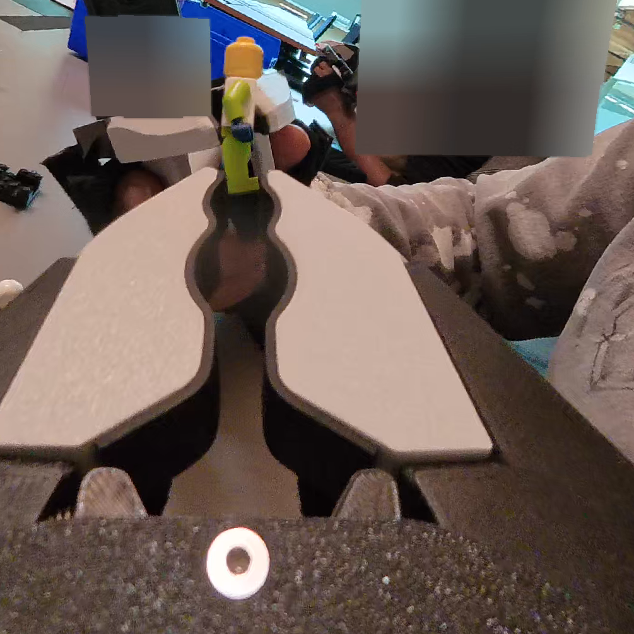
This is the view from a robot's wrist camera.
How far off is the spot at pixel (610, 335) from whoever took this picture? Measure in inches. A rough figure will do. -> 10 inches
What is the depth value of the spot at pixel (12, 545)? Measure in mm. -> 52 millimetres
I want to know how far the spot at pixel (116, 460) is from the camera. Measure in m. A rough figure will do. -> 0.07 metres
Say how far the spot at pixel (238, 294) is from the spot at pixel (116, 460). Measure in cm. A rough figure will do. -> 18 centimetres
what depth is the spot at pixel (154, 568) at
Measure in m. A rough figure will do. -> 0.05 metres
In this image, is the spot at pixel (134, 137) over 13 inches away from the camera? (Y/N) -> N
